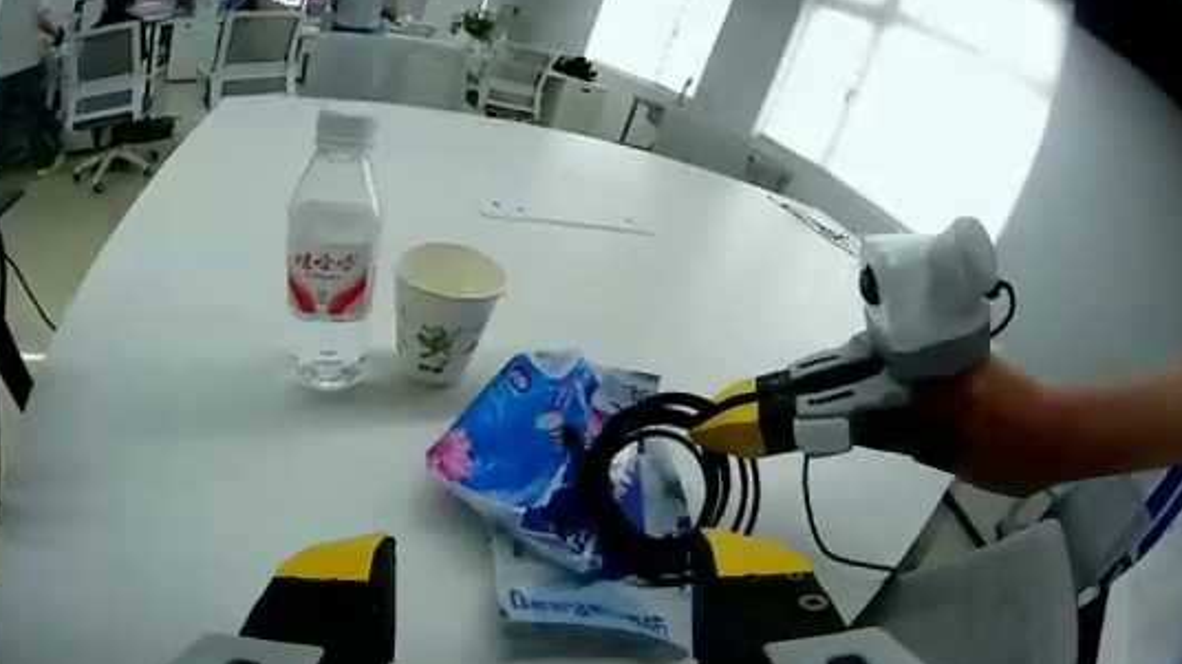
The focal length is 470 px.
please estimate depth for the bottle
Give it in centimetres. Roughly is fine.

21 cm

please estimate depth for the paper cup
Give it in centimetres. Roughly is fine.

28 cm

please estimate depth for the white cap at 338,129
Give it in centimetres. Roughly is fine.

19 cm

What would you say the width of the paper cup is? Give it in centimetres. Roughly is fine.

6 cm

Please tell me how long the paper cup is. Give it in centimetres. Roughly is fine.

9 cm

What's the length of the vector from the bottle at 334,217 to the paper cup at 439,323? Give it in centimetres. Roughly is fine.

9 cm

